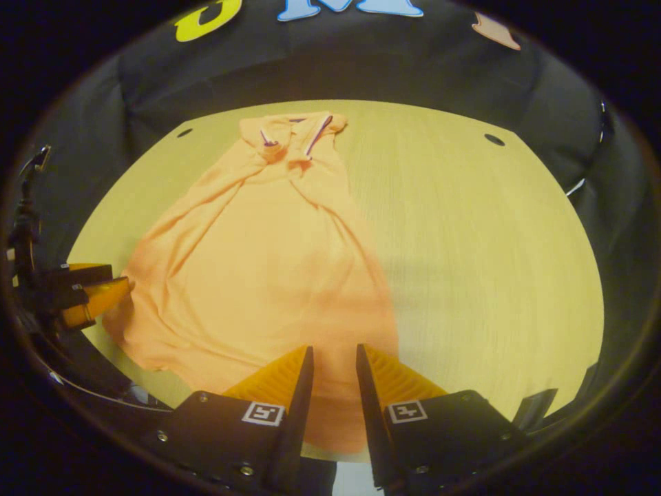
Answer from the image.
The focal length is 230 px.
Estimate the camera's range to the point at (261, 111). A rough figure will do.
50 centimetres from the camera.
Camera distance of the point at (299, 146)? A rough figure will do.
Around 29 centimetres.
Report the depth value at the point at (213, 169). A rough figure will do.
Roughly 29 centimetres.
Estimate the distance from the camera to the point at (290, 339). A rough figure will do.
About 17 centimetres from the camera.
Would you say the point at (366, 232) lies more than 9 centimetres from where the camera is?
Yes.
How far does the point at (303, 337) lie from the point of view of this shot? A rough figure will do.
About 17 centimetres.
